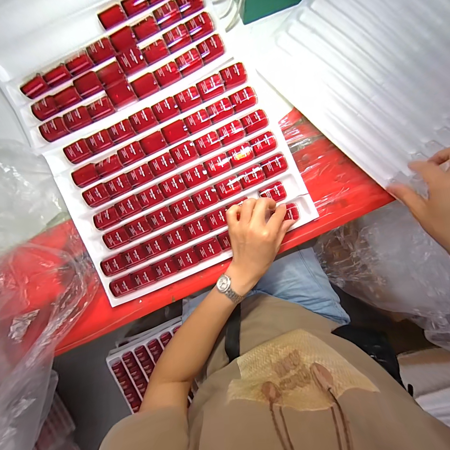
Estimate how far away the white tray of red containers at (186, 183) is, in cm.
32.9
